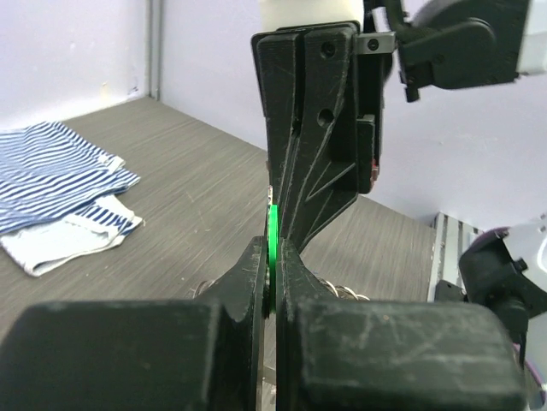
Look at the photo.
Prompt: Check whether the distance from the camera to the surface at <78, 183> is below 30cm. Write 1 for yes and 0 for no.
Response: 0

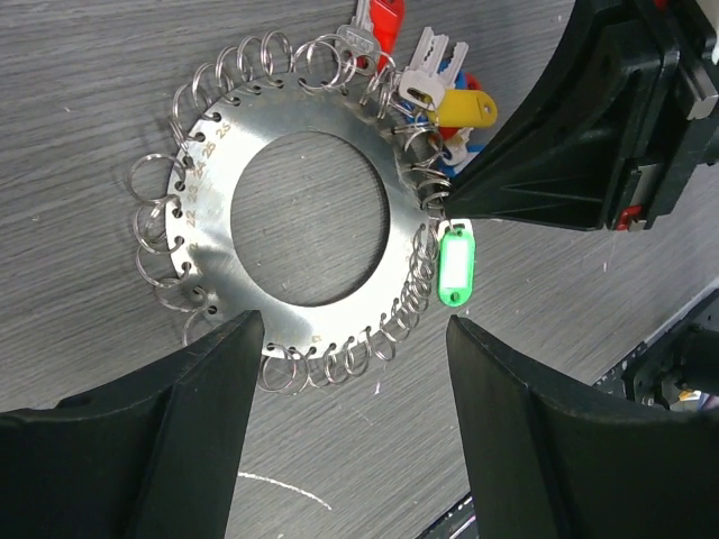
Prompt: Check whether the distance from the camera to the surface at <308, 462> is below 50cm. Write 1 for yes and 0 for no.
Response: 1

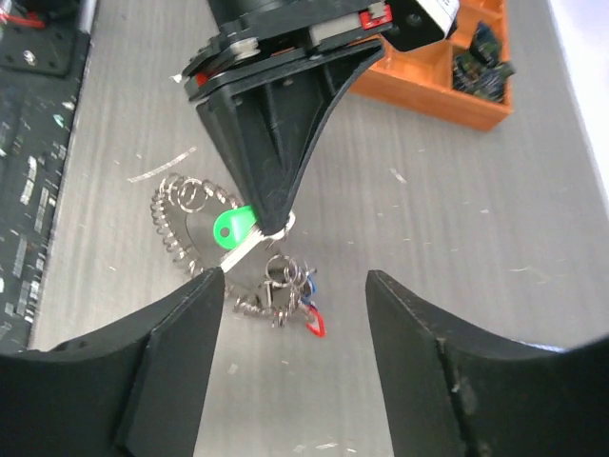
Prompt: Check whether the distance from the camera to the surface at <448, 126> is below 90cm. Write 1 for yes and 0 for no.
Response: 1

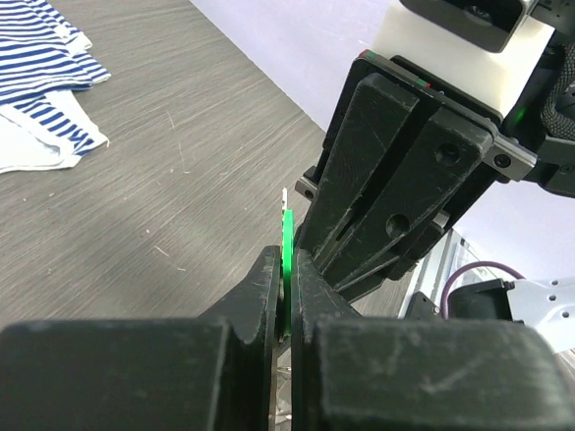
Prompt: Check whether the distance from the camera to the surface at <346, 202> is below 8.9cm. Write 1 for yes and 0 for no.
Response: 0

